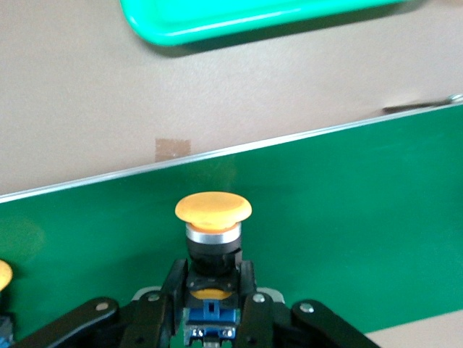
What's the range from the camera to the yellow-capped button @ (x=213, y=212)?
Options: 10 inches | 5 inches | 17 inches
Answer: 5 inches
